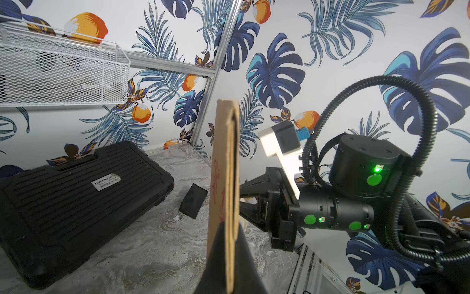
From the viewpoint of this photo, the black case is 425 mm away.
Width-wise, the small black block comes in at 69 mm.
